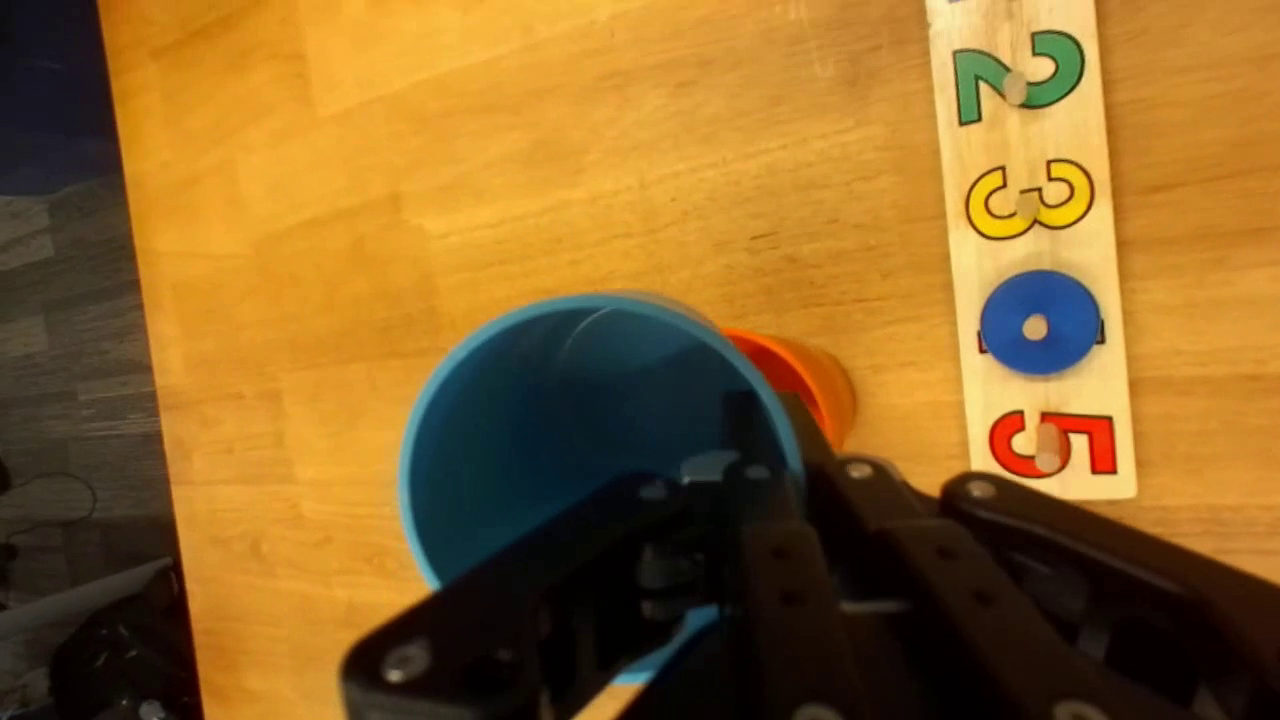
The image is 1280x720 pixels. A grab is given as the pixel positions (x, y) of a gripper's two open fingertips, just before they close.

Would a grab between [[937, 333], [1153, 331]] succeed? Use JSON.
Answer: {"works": true}

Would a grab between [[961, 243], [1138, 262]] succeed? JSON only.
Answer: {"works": false, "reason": "slips"}

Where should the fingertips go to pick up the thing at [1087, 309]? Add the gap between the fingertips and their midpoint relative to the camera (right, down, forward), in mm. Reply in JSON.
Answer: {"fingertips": [[951, 340], [1135, 302]], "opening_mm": 60, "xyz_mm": [145, -15, 269]}

